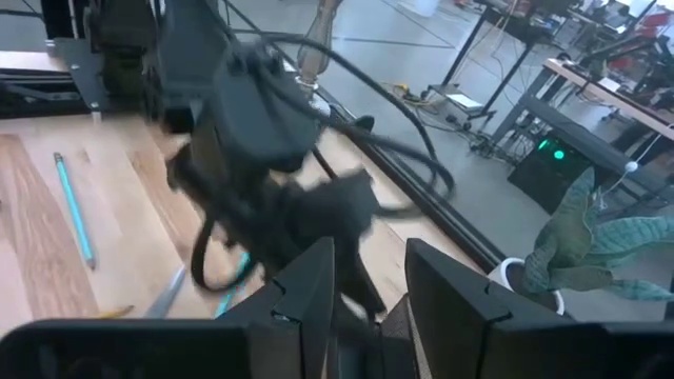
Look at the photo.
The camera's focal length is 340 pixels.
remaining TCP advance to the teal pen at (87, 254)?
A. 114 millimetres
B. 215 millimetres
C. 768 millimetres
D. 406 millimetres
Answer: B
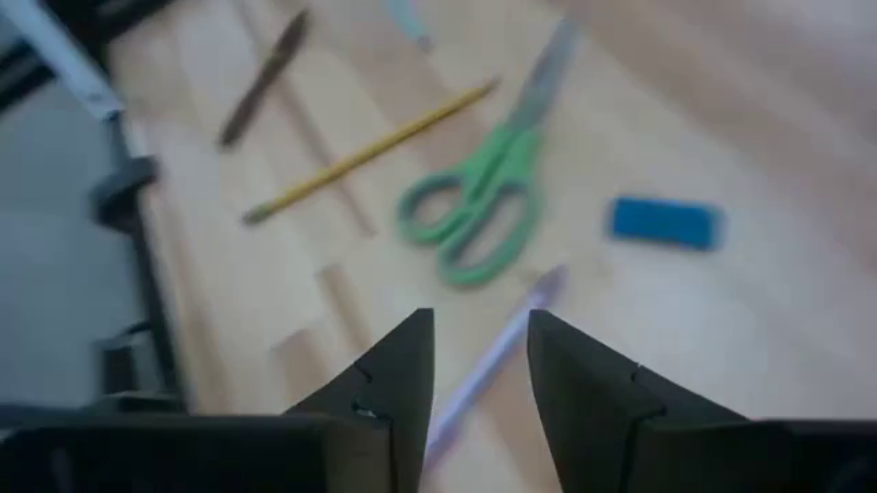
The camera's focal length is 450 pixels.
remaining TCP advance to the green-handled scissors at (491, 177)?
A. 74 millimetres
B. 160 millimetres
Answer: B
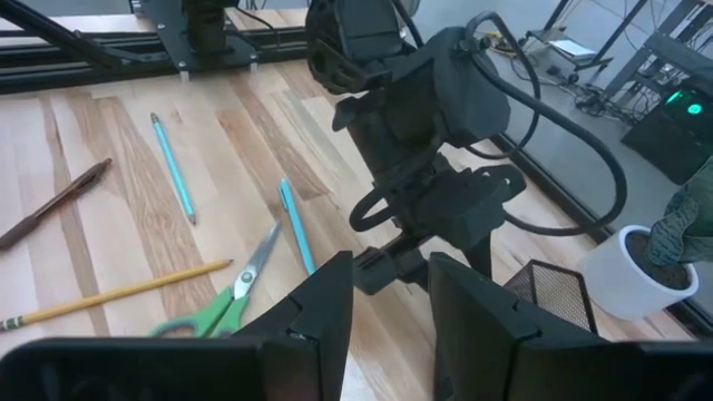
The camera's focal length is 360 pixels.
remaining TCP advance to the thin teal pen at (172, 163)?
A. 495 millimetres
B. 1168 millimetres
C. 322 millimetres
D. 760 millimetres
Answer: C
